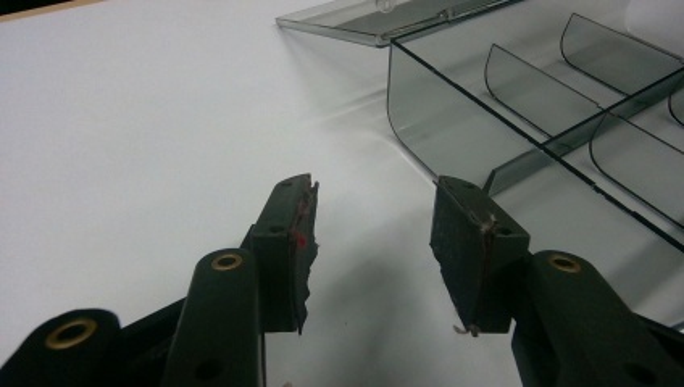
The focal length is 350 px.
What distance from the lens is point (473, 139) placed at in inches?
4.58

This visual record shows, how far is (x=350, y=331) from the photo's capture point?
0.111 m

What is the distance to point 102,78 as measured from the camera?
0.204 metres

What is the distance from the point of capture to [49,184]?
0.502 ft

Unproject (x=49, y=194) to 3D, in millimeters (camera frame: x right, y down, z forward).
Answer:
(-126, 0, 150)

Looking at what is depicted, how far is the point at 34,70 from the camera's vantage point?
0.690 feet

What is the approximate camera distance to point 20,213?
0.144 m

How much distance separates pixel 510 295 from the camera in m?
0.072

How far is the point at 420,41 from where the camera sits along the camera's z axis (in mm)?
140

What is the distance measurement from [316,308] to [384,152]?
0.253 ft

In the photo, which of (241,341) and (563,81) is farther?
(563,81)

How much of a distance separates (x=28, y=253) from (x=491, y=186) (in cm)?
17.2

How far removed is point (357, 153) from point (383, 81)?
0.190ft

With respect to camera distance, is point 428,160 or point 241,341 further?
point 428,160

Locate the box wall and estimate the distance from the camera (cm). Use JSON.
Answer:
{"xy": [450, 113], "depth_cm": 12.1}

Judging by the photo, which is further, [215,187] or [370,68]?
[370,68]

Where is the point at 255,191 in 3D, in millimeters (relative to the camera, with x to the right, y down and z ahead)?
(-37, -1, 148)

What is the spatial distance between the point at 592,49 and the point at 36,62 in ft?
1.063
